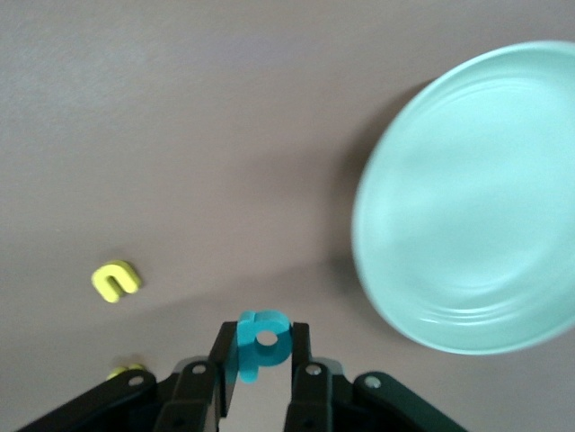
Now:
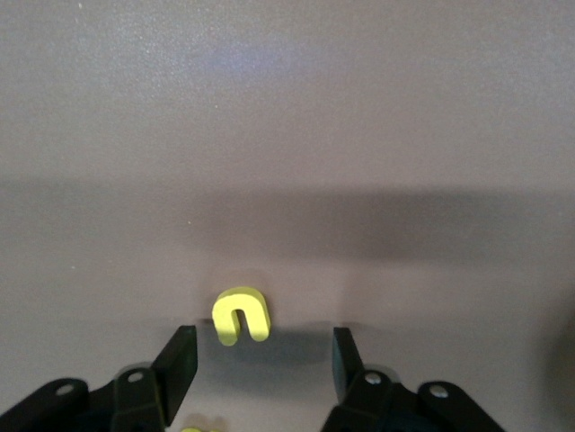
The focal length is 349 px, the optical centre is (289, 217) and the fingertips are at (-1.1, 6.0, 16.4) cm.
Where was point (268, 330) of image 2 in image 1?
[137, 285]
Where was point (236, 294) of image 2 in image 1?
[105, 266]
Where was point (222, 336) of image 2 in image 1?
[104, 294]
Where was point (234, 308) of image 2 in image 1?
[107, 275]
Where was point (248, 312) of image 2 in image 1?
[118, 276]
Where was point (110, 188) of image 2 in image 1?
out of view
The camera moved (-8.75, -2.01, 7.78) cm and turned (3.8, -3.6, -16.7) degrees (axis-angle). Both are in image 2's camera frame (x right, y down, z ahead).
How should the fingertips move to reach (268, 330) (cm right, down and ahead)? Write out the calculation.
Same point in image 1: (137, 285)
Lens distortion: small
With the camera's turn undone = (137, 285) rotated by (-3.8, 3.6, 16.7) degrees = (145, 264)
Disparity in x = 145 - 268 = -123 px
Pixels from centre = 145 - 289 = -144 px
Depth = (focal length * move right - pixels from centre * move ahead) / disparity = (349 * (-8.75) - (-144) * 7.78) / (-123) = (-3053.75 - (-1120.32)) / (-123) = -1933.43 / (-123) = 15.7 cm
Right of the camera = (x - centre x) * depth / focal length = (268 - 289) * 15.7 / 349 = -0.9 cm
Down from the camera = (y - centre y) * depth / focal length = (330 - 217) * 15.7 / 349 = 5.1 cm
Offset = (right, down, depth) - fingertips = (-0.9, 5.1, 15.7) - (-1.1, 6.0, 16.4) = (0.2, -0.9, -0.7) cm
Between the fingers? yes
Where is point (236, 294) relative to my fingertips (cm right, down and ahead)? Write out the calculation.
Same point in image 1: (105, 266)
Lens distortion: small
With the camera's turn undone = (105, 266) rotated by (-3.8, 3.6, 16.7) degrees = (121, 237)
Disparity in x = 121 - 236 = -115 px
Pixels from centre = 121 - 289 = -168 px
Depth = (focal length * move right - pixels from centre * move ahead) / disparity = (349 * (-8.75) - (-168) * 7.78) / (-115) = (-3053.75 - (-1307.04)) / (-115) = -1746.71 / (-115) = 15.2 cm
Right of the camera = (x - centre x) * depth / focal length = (236 - 289) * 15.2 / 349 = -2.3 cm
Down from the camera = (y - centre y) * depth / focal length = (294 - 217) * 15.2 / 349 = 3.4 cm
Offset = (right, down, depth) - fingertips = (-2.3, 3.4, 15.2) - (-1.1, 6.0, 16.4) = (-1.2, -2.6, -1.2) cm
Between the fingers? no
